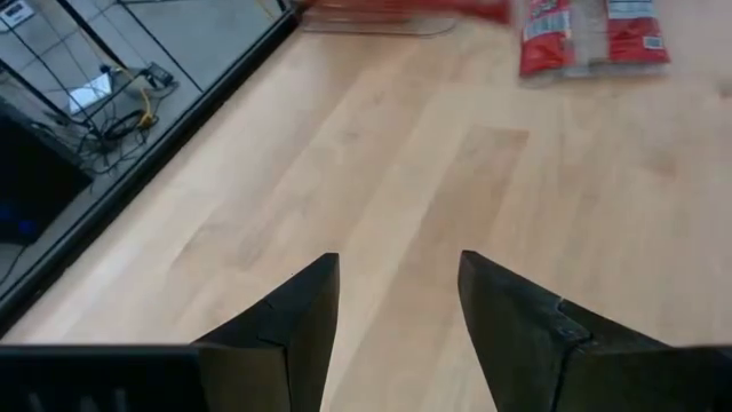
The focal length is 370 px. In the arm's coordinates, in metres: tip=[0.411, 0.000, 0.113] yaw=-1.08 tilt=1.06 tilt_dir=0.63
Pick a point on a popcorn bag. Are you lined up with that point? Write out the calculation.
Popcorn bag: at (588, 38)
Going straight down, the gripper lands at: (444, 383)
Gap right in the picture ≈ 0.154 m
Gap up in the picture ≈ 0.248 m
Picture right, in the arm's axes = (cos(yaw), sin(yaw)) = (cos(-1.08), sin(-1.08)) = (0.471, -0.882)
Picture up, in the arm's axes = (-sin(yaw), cos(yaw)) = (0.882, 0.471)
Move = gap right × picture right + gap up × picture up = 0.154 × (0.471, -0.882) + 0.248 × (0.882, 0.471) = (0.291, -0.019) m
New position = tip + move = (0.411, 0.000) + (0.291, -0.019) = (0.702, -0.019) m
Distance to move = √(0.291² + (-0.019)²) = 0.292 m
Lined up (within 0.02 m)? 0.292 ≥ 0.02, so no
